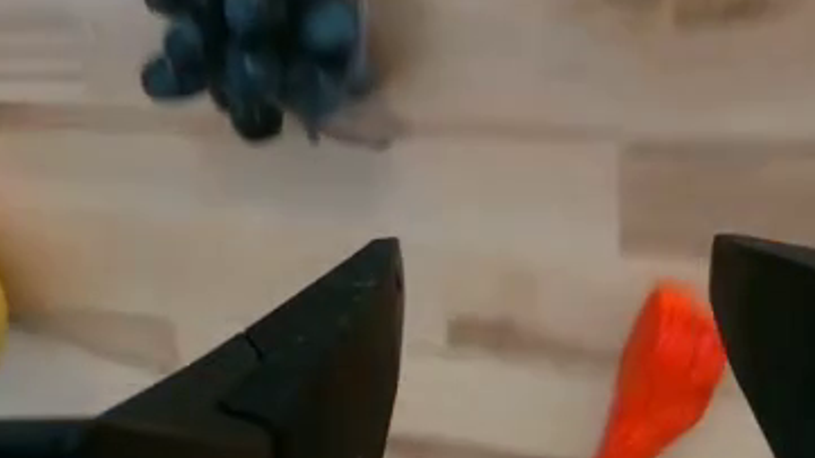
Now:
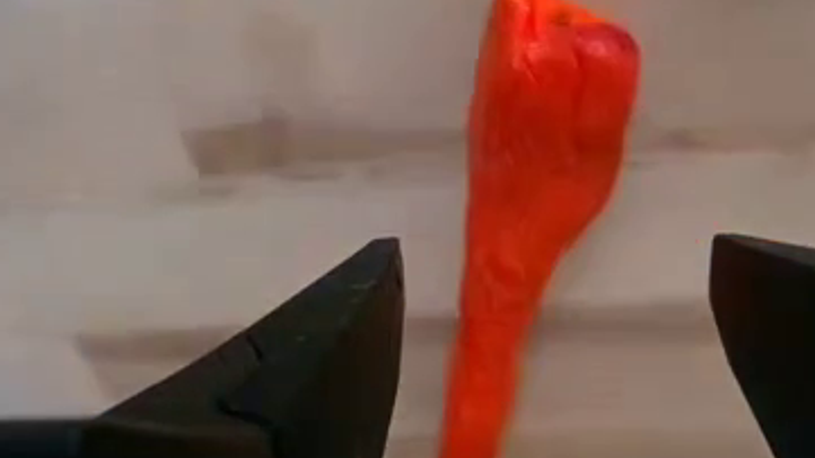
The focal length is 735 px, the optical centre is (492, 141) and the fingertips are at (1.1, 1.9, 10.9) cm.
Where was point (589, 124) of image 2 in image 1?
[700, 362]
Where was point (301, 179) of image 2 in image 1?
[513, 361]
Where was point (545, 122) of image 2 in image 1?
[672, 365]
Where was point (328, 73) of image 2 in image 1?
[542, 305]
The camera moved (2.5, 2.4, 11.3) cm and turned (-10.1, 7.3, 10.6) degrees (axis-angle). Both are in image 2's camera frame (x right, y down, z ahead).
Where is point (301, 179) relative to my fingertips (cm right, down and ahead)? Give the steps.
Match in image 1: (513, 361)
Lens distortion: small
With the camera's turn undone = (513, 361) rotated by (10.1, -7.3, -10.6) degrees = (447, 228)
Disparity in x = 447 − 301 = 146 px
Pixels from centre = 447 − 492 = -45 px
Depth = (focal length × move right − pixels from centre × move ahead) ÷ disparity = (735 × 2.5 − (-45) × 11.3) ÷ 146 = (1837.5 − (-508.5)) ÷ 146 = 2346 ÷ 146 = 16.1 cm
Right of the camera = (x − centre x) × depth ÷ focal length = (301 − 492) × 16.1 ÷ 735 = -4.2 cm
Down from the camera = (y − centre y) × depth ÷ focal length = (179 − 141) × 16.1 ÷ 735 = 0.8 cm
Offset = (right, down, depth) − fingertips = (-4.2, 0.8, 16.1) − (1.1, 1.9, 10.9) = (-5.3, -1.1, 5.2) cm
Is that point where the fingertips would close? no
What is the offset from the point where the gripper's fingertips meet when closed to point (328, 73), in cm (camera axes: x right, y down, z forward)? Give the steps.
Match in image 1: (542, 305)
Lens distortion: small
With the camera's turn undone = (542, 305) rotated by (10.1, -7.3, -10.6) degrees = (465, 170)
Disparity in x = 465 − 328 = 137 px
Pixels from centre = 465 − 492 = -27 px
Depth = (focal length × move right − pixels from centre × move ahead) ÷ disparity = (735 × 2.5 − (-27) × 11.3) ÷ 137 = (1837.5 − (-305.1)) ÷ 137 = 2142.6 ÷ 137 = 15.6 cm
Right of the camera = (x − centre x) × depth ÷ focal length = (328 − 492) × 15.6 ÷ 735 = -3.5 cm
Down from the camera = (y − centre y) × depth ÷ focal length = (73 − 141) × 15.6 ÷ 735 = -1.4 cm
Offset = (right, down, depth) − fingertips = (-3.5, -1.4, 15.6) − (1.1, 1.9, 10.9) = (-4.6, -3.3, 4.7) cm
Is that point where the fingertips would close? no
